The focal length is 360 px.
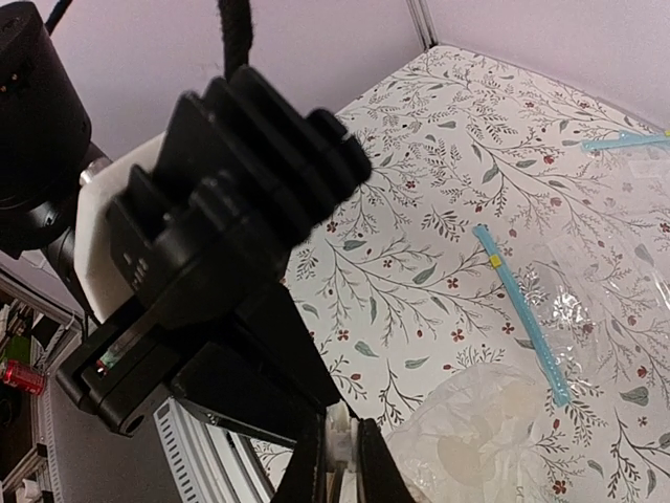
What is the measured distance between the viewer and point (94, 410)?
80 millimetres

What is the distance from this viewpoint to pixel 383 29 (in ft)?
2.175

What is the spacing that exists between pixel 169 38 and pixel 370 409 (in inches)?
24.15

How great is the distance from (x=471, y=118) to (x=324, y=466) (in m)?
0.559

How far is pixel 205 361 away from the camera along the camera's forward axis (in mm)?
96

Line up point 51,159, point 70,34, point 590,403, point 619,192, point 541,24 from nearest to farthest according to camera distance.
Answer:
1. point 51,159
2. point 590,403
3. point 619,192
4. point 70,34
5. point 541,24

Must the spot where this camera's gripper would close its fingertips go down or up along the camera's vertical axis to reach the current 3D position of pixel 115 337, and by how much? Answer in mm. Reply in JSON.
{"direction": "up", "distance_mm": 26}

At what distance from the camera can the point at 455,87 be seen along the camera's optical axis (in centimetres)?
57.5

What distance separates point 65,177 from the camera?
4.02 inches

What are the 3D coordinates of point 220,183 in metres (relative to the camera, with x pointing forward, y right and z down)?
(0.037, -0.013, -0.007)

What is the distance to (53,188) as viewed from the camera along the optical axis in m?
0.099

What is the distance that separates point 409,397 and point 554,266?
21.3 cm

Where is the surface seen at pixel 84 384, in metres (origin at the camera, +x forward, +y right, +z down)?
(0.081, -0.073, 0.039)

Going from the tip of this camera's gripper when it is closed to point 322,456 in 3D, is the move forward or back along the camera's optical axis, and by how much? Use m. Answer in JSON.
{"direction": "back", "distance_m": 0.017}

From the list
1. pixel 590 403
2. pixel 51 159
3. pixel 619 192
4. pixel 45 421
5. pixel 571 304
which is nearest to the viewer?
pixel 51 159

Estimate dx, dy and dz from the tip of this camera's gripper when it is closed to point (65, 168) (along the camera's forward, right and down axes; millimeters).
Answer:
(7, -99, -82)

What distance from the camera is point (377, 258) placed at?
1.481 feet

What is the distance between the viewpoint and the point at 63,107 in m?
0.090

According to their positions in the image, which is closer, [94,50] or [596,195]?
[596,195]

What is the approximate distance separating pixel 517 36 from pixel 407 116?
10.65 inches

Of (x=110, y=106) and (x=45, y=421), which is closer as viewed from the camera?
(x=110, y=106)

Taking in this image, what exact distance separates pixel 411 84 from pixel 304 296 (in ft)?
1.481

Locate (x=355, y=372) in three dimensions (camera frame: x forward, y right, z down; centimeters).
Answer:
(38.1, 2.1, 13.6)

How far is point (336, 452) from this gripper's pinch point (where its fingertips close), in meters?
0.011

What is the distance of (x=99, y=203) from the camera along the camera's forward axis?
4.6 centimetres

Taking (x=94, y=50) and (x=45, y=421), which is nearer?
(x=94, y=50)

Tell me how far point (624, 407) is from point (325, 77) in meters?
0.720
